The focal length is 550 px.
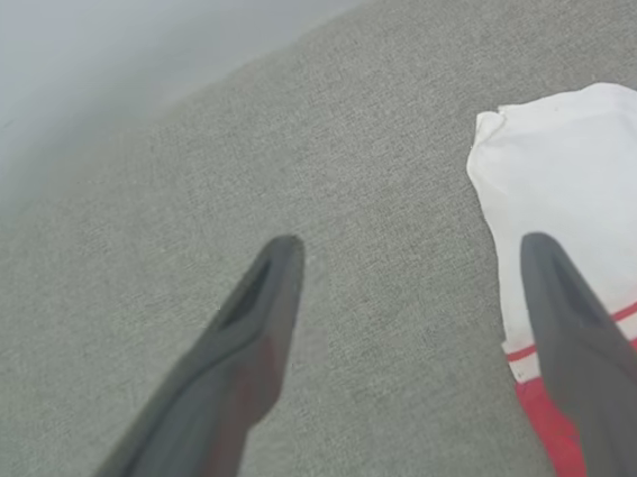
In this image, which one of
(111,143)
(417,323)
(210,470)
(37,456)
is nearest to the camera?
(210,470)

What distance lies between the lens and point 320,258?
0.296 metres

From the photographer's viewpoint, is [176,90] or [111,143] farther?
[176,90]

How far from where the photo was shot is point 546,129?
25.9 cm

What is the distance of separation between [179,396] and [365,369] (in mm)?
197

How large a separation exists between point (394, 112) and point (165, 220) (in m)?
0.150

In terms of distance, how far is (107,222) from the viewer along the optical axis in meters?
0.368

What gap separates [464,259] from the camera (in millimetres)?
264

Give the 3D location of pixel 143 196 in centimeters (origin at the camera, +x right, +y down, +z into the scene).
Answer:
(-10.5, -2.7, 36.4)

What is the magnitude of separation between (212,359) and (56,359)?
0.960 ft

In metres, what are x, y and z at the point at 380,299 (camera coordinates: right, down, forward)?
(0.031, 0.030, 0.275)

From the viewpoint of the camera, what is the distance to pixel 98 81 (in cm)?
55.7

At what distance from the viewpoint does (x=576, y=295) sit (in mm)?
81

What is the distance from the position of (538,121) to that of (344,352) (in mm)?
152

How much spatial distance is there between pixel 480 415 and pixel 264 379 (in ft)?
0.588

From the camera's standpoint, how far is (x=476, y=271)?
0.853ft

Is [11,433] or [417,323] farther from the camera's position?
[11,433]

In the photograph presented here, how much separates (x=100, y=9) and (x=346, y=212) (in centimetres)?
32.5

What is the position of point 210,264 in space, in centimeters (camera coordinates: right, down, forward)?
(-5.7, 1.3, 32.2)

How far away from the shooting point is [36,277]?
14.67 inches

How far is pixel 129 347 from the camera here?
32.3cm

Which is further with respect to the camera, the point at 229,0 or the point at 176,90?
the point at 176,90

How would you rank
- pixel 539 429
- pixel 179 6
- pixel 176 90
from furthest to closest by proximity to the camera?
1. pixel 176 90
2. pixel 179 6
3. pixel 539 429
